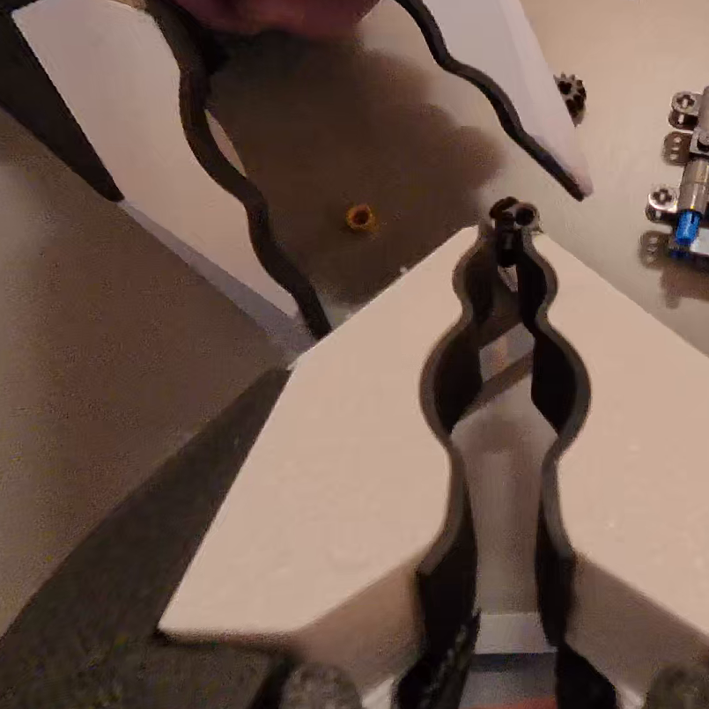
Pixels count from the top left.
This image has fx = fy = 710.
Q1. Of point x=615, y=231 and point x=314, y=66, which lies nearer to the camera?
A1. point x=615, y=231

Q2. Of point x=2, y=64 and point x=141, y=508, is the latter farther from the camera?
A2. nope

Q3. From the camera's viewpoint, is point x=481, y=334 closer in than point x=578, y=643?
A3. nope

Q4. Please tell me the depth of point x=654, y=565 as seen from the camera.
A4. ~66 millimetres

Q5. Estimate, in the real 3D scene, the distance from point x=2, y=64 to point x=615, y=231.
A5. ~148 millimetres

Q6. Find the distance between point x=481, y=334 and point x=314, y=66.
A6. ~110 millimetres

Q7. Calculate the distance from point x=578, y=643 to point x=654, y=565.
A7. ~15 millimetres

